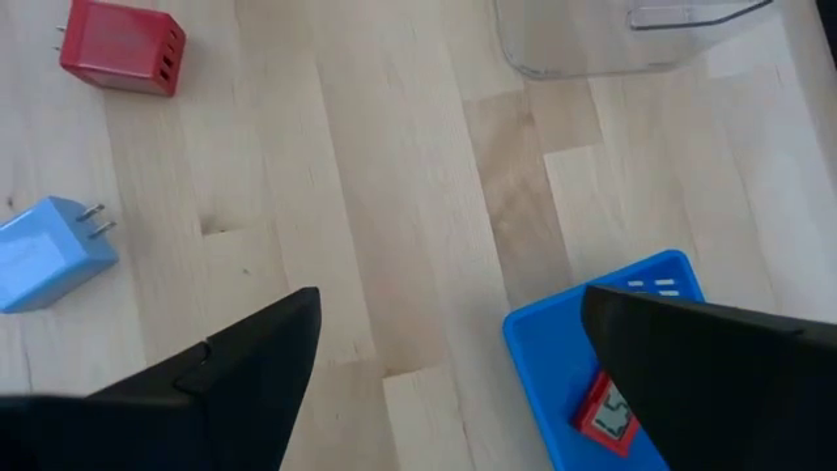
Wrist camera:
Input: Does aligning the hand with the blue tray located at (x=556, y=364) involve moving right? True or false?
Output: true
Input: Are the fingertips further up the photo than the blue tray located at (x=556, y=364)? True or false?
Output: True.
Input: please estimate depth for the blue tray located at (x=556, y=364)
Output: 0.282 m or so.
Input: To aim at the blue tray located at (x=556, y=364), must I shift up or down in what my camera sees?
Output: I'd say down.
